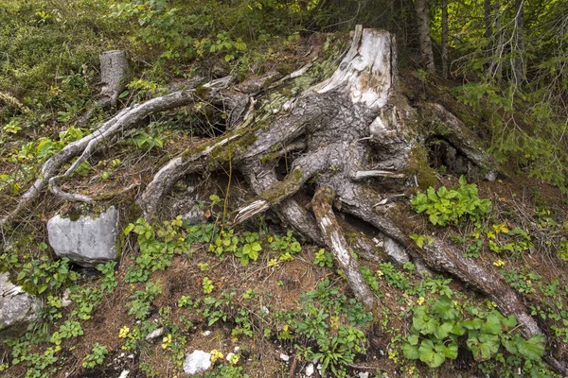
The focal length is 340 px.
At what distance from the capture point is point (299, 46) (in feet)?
17.1

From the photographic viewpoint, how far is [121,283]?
12.0 ft

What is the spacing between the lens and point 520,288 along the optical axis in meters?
3.63

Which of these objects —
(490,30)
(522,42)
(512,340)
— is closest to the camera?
(512,340)

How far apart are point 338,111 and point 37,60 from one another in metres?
5.00

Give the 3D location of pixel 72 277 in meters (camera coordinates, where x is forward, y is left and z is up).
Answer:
(3.64, 2.26, -0.95)

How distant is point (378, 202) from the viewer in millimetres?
4043

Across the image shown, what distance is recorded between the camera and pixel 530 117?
4.16m

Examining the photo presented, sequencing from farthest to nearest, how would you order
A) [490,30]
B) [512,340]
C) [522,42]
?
[490,30]
[522,42]
[512,340]

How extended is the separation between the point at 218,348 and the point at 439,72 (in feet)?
17.6

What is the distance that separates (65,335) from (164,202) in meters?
1.63

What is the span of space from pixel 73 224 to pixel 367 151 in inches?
139

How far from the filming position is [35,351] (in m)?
3.22

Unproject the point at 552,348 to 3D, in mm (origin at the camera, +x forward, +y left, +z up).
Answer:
(3312, -2607, -1549)

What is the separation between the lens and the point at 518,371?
3.20 metres

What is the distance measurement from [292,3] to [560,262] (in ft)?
17.6

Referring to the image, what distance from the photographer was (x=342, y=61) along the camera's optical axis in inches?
176

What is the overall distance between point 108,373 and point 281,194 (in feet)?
7.84

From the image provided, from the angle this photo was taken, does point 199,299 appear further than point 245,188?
No

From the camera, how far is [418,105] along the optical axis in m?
4.56

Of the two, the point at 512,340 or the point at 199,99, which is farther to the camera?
the point at 199,99

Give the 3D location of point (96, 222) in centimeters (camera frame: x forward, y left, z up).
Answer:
(375, 207, -37)

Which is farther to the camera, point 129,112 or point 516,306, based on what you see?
point 129,112
